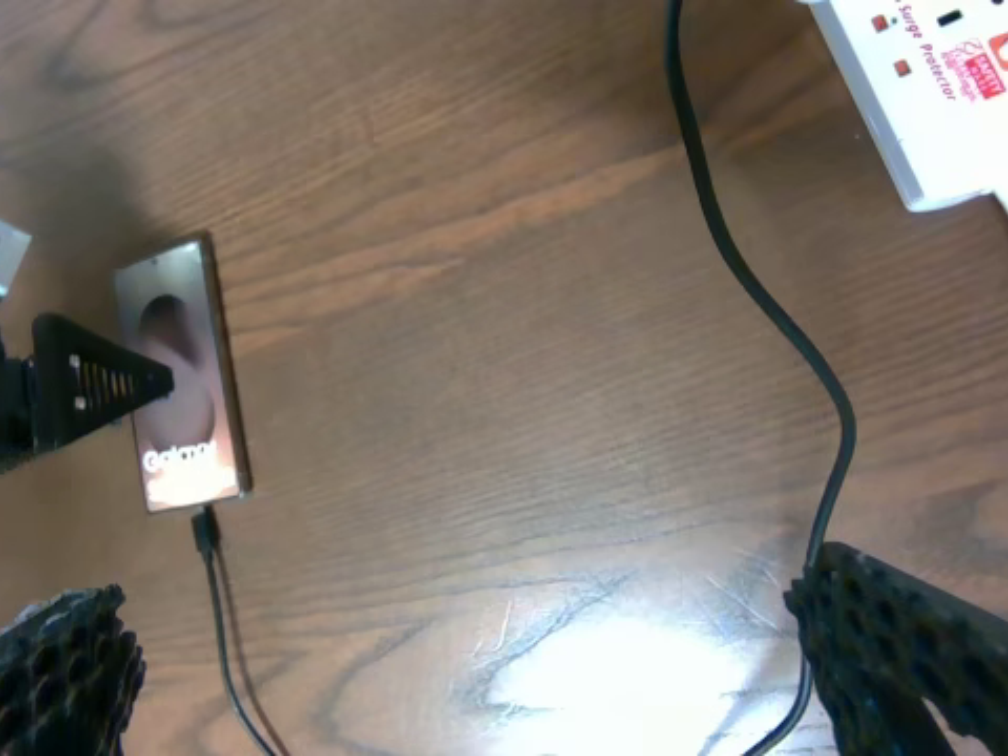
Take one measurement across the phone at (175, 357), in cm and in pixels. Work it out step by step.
Actual size: about 15.8 cm
Endpoints: (159, 255), (199, 501)
Size in the image = sqrt((199 - 159)^2 + (501 - 255)^2) = 249 px
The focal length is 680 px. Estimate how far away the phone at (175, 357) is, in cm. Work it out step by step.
Distance from the camera = focal length * actual size / size in the image = 680 * 15.8 / 249 = 43.1 cm
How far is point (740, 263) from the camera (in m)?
0.326
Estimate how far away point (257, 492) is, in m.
0.412
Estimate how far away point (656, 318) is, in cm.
33.9
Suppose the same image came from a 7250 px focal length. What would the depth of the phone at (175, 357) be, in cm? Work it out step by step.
Distance from the camera = focal length * actual size / size in the image = 7250 * 15.8 / 249 = 460.0 cm
